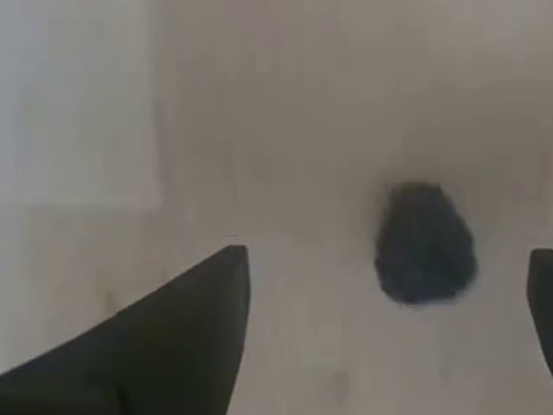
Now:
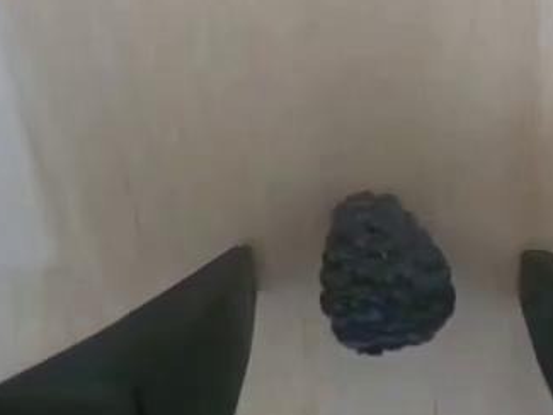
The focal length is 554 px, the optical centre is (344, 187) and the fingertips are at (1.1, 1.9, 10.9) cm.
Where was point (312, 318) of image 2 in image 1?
[362, 270]
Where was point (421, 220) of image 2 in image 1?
[458, 208]
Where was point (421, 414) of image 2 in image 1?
[436, 354]
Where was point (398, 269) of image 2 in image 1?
[437, 246]
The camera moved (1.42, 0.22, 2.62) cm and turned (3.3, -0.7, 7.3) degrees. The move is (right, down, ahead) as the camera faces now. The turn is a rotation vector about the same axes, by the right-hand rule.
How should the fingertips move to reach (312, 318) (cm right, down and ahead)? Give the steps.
Same point in image 1: (362, 270)
Lens distortion: small
Corrected for the turn = (362, 270) rotated by (-3.3, 0.7, -7.3) degrees = (382, 299)
Disparity in x = 382 - 312 = 70 px
Pixels from centre = 382 - 344 = 38 px
Depth = (focal length * move right - pixels from centre * move ahead) / disparity = (554 * 1.42 - 38 * 2.62) / 70 = (786.68 - 99.56) / 70 = 687.12 / 70 = 9.8 cm
Right of the camera = (x - centre x) * depth / focal length = (312 - 344) * 9.8 / 554 = -0.6 cm
Down from the camera = (y - centre y) * depth / focal length = (318 - 187) * 9.8 / 554 = 2.3 cm
Offset = (right, down, depth) - fingertips = (-0.6, 2.3, 9.8) - (1.1, 1.9, 10.9) = (-1.7, 0.4, -1.1) cm
Between the fingers? yes
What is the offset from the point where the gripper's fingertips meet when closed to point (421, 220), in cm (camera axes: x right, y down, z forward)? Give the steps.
Same point in image 1: (458, 208)
Lens distortion: small
Corrected for the turn = (458, 208) rotated by (-3.3, 0.7, -7.3) degrees = (469, 225)
Disparity in x = 469 - 421 = 48 px
Pixels from centre = 469 - 344 = 125 px
Depth = (focal length * move right - pixels from centre * move ahead) / disparity = (554 * 1.42 - 125 * 2.62) / 48 = (786.68 - 327.5) / 48 = 459.18 / 48 = 9.6 cm
Right of the camera = (x - centre x) * depth / focal length = (421 - 344) * 9.6 / 554 = 1.3 cm
Down from the camera = (y - centre y) * depth / focal length = (220 - 187) * 9.6 / 554 = 0.6 cm
Offset = (right, down, depth) - fingertips = (1.3, 0.6, 9.6) - (1.1, 1.9, 10.9) = (0.2, -1.3, -1.3) cm
Between the fingers? maybe
